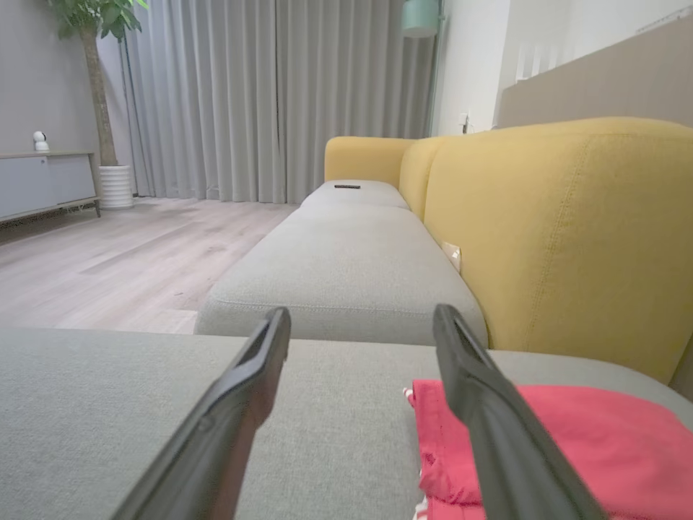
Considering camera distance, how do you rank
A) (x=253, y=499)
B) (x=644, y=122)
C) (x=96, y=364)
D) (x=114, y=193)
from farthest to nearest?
(x=114, y=193), (x=644, y=122), (x=96, y=364), (x=253, y=499)

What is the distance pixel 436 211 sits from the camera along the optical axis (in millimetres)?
1340

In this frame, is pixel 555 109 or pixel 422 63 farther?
pixel 422 63

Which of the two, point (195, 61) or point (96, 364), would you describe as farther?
point (195, 61)

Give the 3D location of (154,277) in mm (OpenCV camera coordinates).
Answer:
(-891, 83, 1665)

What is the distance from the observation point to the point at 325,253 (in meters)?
0.838

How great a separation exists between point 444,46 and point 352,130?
1076 millimetres

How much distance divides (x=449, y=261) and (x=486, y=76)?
4.759 ft

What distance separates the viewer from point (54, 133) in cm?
277.8

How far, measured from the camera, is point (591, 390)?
26.0cm

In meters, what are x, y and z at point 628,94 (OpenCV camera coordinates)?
(0.647, -0.382, 0.805)

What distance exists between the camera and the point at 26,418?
292 millimetres

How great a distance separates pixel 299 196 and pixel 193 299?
254.9cm

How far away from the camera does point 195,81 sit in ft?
11.781

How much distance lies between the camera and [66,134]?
113.90 inches

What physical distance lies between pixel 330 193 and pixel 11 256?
1.710 m

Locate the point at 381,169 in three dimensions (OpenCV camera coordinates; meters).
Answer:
(0.278, -0.710, 2.857)

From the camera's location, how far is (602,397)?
0.251 m

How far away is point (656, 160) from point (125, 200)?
3.624 meters

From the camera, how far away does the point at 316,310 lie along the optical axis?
2.109 ft

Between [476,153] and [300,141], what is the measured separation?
3.005 metres

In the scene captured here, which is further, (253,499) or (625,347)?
(625,347)

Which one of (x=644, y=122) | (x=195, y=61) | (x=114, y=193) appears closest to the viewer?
(x=644, y=122)
